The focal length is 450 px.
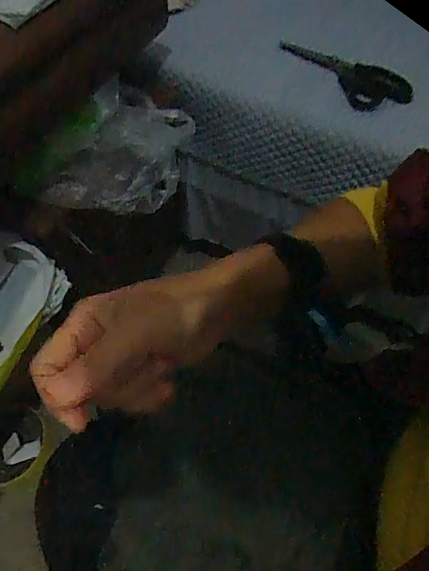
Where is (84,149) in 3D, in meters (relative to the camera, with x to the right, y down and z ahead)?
(-0.175, -0.184, 0.609)

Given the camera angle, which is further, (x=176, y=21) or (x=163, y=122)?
(x=176, y=21)

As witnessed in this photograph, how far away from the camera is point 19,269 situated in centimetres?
62.3

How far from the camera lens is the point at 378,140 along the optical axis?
0.664 meters

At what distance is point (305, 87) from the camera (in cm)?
70.1

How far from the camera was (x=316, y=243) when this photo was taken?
36.8cm

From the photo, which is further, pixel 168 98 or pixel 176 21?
pixel 176 21

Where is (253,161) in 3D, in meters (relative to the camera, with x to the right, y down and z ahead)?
(0.066, -0.210, 0.765)

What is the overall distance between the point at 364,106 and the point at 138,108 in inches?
13.08

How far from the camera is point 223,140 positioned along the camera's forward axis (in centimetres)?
76.0

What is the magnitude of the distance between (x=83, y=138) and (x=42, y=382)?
0.445m

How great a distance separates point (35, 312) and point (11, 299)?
36 millimetres

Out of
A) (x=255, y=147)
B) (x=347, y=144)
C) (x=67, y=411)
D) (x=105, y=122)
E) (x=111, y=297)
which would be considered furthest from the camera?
(x=255, y=147)

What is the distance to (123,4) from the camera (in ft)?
1.918

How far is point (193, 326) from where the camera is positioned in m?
0.296

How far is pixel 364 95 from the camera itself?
0.678m

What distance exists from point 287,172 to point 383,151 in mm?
150

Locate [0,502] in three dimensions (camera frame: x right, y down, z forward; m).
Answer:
(-0.376, 0.381, 0.794)

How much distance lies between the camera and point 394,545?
0.356 meters

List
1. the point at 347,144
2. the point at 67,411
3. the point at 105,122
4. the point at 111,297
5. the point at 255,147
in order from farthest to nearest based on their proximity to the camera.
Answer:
the point at 255,147, the point at 347,144, the point at 105,122, the point at 111,297, the point at 67,411

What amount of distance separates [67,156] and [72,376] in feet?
1.425

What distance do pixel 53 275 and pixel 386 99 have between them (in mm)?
546

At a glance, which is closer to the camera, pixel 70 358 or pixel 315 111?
pixel 70 358
